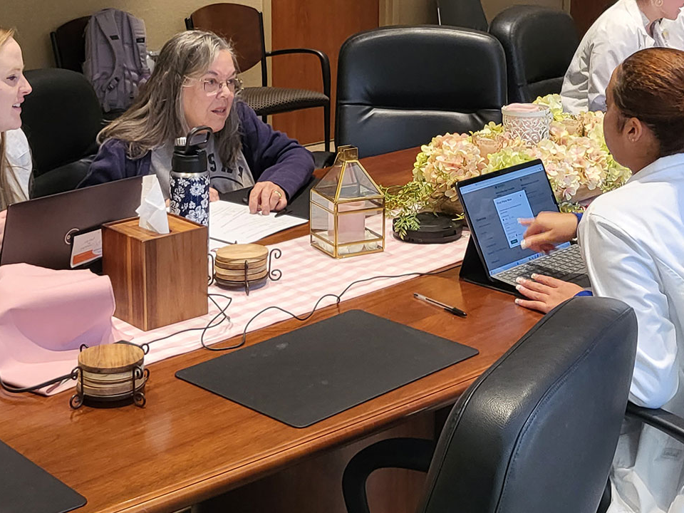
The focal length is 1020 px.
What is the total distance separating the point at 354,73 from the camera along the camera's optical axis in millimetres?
3150

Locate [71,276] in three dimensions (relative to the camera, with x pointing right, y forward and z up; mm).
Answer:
(-423, 1616, -32)

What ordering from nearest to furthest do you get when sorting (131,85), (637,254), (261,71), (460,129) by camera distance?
(637,254)
(460,129)
(131,85)
(261,71)

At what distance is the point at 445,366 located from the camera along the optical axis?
61.9 inches

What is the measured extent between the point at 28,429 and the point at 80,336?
253mm

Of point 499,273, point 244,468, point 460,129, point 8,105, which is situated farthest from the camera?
point 460,129

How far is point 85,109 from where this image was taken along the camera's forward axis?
3.11 meters

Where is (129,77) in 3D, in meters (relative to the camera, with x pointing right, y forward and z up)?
(-0.94, 4.55, 0.79)

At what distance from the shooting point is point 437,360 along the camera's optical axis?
1593 mm

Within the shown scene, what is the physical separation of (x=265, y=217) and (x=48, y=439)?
1.10 m

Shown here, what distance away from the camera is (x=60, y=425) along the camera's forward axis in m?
1.39

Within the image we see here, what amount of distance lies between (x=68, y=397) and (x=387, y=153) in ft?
5.89

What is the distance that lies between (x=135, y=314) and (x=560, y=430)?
94cm

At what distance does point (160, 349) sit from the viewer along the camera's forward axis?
164cm

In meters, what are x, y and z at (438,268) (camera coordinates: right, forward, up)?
(0.19, 2.03, -0.02)

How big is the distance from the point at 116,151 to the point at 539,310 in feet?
4.06

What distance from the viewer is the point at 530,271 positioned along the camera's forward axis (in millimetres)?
1979

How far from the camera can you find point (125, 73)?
4541mm

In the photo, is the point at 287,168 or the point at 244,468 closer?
the point at 244,468

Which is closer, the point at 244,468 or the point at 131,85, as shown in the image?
the point at 244,468

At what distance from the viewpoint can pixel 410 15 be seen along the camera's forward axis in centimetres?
612

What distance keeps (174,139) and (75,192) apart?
855 mm
